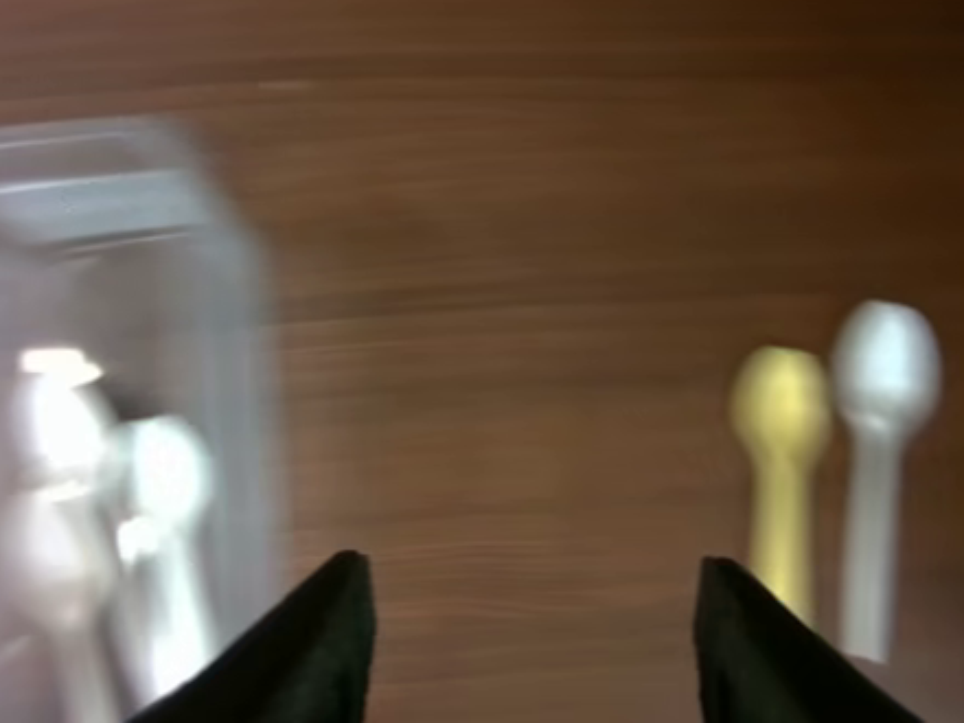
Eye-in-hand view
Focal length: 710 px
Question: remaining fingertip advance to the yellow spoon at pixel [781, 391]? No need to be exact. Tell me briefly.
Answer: About 0.23 meters.

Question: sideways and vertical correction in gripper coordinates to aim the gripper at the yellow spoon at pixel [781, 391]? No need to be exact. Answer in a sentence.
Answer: It's 0.12 meters right and 0.10 meters down in the gripper's frame.

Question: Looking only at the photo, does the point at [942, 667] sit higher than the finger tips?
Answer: No.

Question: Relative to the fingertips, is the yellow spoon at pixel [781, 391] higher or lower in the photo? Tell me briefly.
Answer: In the photo, the yellow spoon at pixel [781, 391] appears higher than the fingertips.

